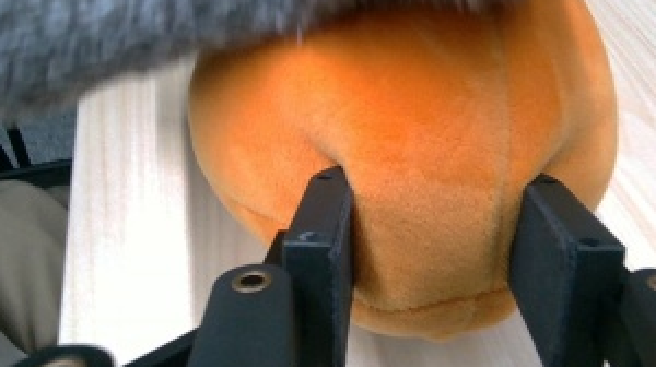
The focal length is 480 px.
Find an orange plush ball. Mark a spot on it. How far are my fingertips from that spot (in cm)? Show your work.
Where the fingertips would meet: at (422, 195), depth ≈ 11.2 cm
Orange plush ball: at (414, 158), depth ≈ 8.2 cm
Ahead = object depth - fingertip depth = 8.2 - 11.2 = -3.0 cm
Right of the fingertips ≈ -0.4 cm
Down from the fingertips ≈ -0.8 cm
Distance = √(ahead² + right² + down²) = √((-3.0)² + (-0.4)² + (-0.8)²) = 3.1 cm
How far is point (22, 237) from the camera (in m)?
0.259
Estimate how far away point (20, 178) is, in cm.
38.2
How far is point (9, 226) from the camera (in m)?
0.260
